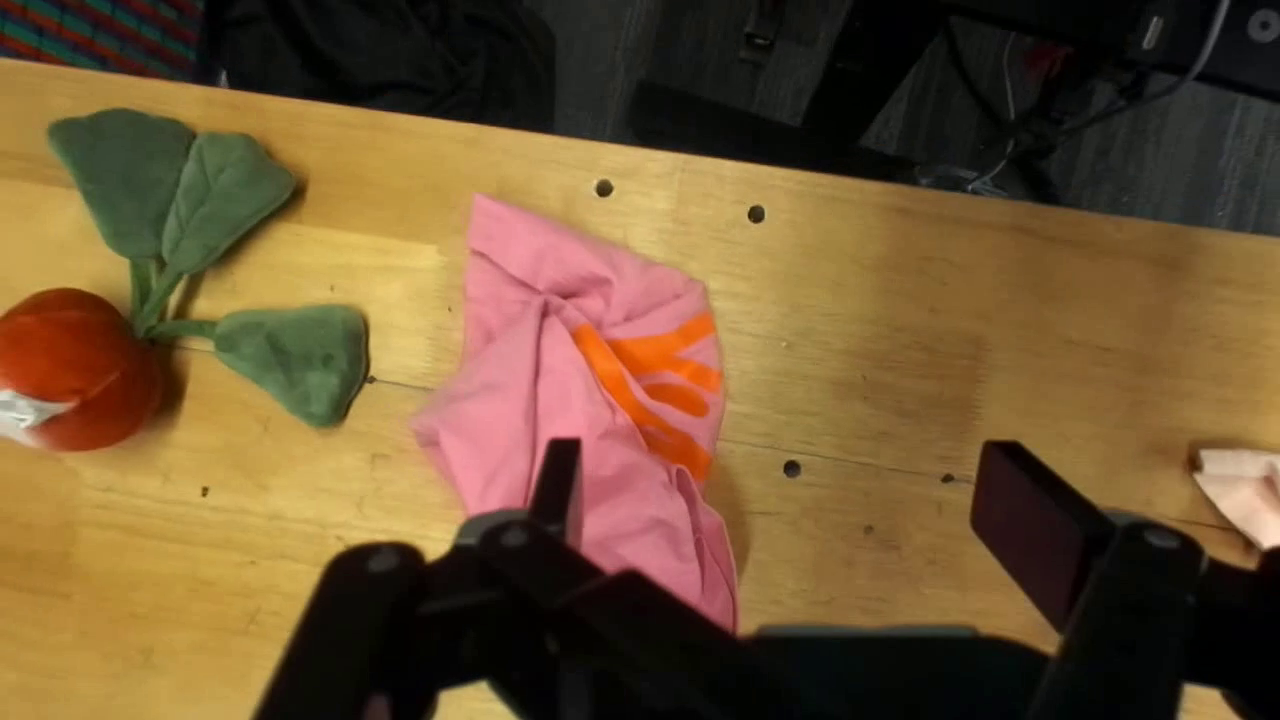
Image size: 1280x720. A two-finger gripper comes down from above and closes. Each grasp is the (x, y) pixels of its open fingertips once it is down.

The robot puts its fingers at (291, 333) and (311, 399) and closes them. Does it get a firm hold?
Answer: No

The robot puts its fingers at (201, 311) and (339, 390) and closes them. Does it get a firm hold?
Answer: No

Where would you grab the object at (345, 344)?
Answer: [[280, 293], [323, 439]]

